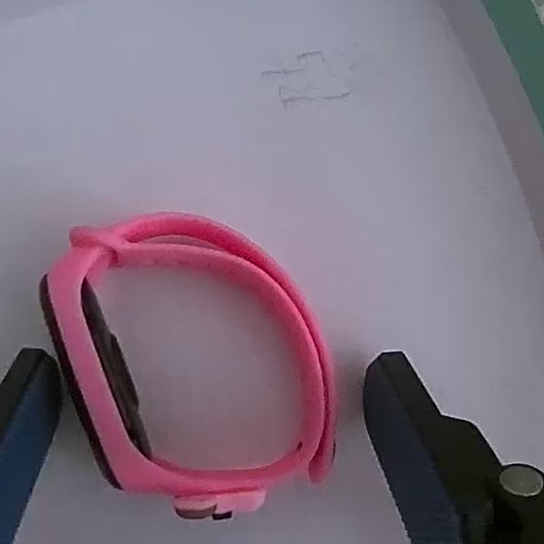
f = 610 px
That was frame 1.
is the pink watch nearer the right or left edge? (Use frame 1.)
Left.

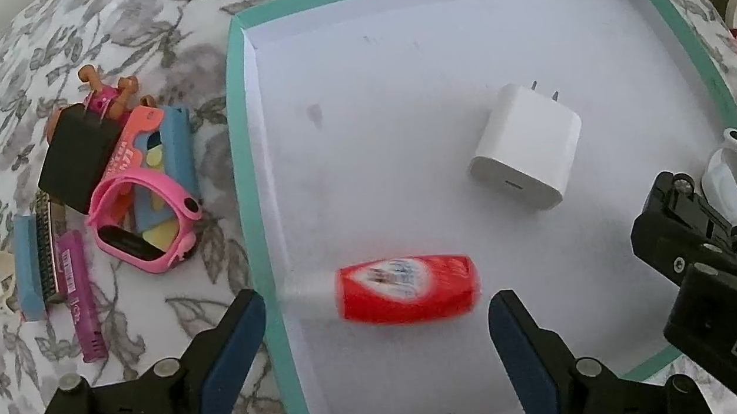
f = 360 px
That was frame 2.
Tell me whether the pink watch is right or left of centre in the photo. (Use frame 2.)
Left.

